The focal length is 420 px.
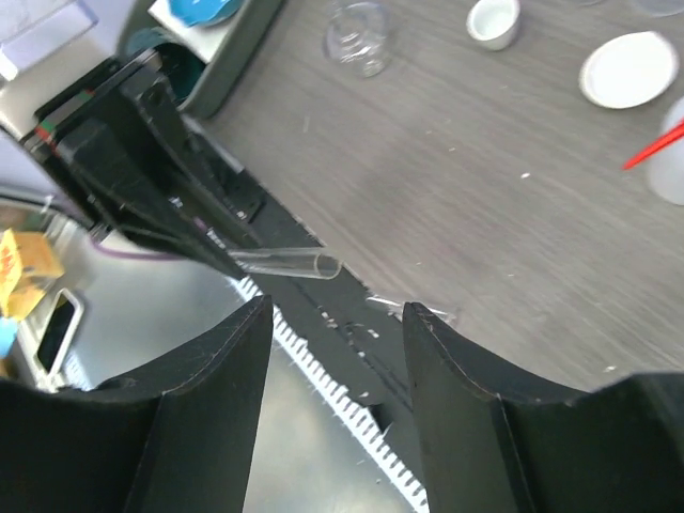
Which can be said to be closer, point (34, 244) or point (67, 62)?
point (67, 62)

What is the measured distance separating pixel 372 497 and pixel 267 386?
0.176 meters

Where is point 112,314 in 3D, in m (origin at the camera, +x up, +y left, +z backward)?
(-0.099, 0.389, -0.701)

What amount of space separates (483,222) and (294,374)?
27.9 cm

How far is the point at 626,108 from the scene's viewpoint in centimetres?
36.1

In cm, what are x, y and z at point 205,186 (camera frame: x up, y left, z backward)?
(4.1, 8.1, -24.4)

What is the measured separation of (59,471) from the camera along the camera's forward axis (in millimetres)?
44

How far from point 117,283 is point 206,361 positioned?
2.349ft

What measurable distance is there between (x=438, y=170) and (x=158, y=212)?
30.2cm

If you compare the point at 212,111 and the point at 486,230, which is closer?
the point at 486,230

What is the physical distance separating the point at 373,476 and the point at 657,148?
1.270ft

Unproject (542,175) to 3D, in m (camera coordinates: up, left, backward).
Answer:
(0.075, -0.186, -0.390)

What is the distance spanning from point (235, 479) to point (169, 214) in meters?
0.167

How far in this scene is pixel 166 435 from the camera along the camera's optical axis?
2.41 inches

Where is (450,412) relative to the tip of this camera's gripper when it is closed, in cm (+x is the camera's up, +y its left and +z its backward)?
(-1.2, -2.3, 6.9)

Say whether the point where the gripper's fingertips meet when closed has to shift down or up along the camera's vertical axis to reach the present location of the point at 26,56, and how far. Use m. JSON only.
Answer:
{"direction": "up", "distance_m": 0.093}

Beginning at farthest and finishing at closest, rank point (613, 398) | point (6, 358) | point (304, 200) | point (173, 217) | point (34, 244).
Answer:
point (6, 358) > point (34, 244) > point (304, 200) > point (173, 217) > point (613, 398)

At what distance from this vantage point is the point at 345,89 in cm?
51.4

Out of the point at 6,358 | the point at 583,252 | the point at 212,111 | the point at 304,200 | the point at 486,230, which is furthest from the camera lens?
the point at 6,358

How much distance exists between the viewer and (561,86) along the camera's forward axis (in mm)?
390

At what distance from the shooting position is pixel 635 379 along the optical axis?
0.113 feet

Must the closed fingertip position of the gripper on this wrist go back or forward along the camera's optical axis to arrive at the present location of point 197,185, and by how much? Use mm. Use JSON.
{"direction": "forward", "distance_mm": 92}

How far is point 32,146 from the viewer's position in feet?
0.630

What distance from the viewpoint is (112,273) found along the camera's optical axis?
715 mm

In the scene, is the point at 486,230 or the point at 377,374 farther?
the point at 377,374

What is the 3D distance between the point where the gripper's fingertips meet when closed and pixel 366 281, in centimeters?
32.3

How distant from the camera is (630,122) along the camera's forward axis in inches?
14.12
